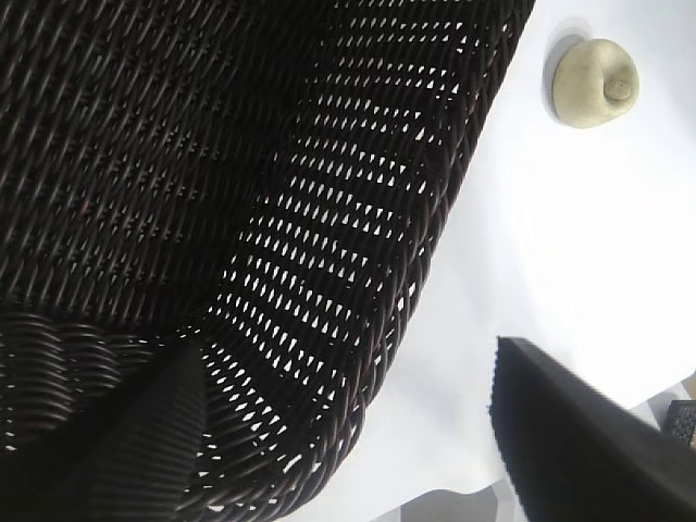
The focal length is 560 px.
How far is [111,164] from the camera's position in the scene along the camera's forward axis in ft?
0.78

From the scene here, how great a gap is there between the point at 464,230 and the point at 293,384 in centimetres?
19.4

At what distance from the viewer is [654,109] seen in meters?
0.48

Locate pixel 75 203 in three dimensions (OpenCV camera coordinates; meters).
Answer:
(-0.116, -0.018, 0.234)

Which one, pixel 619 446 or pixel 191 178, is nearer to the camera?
pixel 619 446

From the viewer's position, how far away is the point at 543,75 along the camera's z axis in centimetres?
38.9

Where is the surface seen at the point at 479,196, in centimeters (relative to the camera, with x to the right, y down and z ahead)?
(8.4, -3.4, 38.1)

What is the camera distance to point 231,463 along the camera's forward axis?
0.20 m

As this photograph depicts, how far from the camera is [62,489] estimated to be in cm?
6.1

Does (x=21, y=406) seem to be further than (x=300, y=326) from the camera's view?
No

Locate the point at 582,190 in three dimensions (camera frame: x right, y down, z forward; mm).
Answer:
(180, -44, 446)

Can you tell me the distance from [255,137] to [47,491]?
22.7 centimetres

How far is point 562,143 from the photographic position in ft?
1.37

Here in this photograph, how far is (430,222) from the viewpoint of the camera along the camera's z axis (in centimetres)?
21.2

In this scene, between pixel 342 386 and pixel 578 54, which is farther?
pixel 578 54

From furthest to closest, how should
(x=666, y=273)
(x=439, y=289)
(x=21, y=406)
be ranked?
1. (x=666, y=273)
2. (x=439, y=289)
3. (x=21, y=406)

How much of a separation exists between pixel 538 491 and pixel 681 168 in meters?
0.51

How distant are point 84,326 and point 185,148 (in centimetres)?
8.9

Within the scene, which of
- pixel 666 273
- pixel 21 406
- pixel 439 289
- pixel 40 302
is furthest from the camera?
pixel 666 273

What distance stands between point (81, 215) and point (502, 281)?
0.951 ft

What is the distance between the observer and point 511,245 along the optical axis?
412 mm

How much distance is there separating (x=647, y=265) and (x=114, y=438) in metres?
0.55

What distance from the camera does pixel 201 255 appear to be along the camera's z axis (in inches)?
10.59
